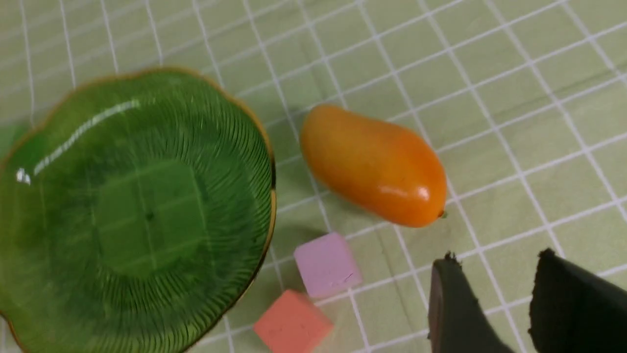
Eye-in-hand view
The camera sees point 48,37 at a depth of 50 centimeters.
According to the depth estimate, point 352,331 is 32 centimeters from the camera.
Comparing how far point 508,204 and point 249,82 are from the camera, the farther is point 249,82.
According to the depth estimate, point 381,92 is 37 centimeters from the camera.
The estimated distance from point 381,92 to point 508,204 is 14 centimeters.
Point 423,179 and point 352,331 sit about 12 centimeters from each other.
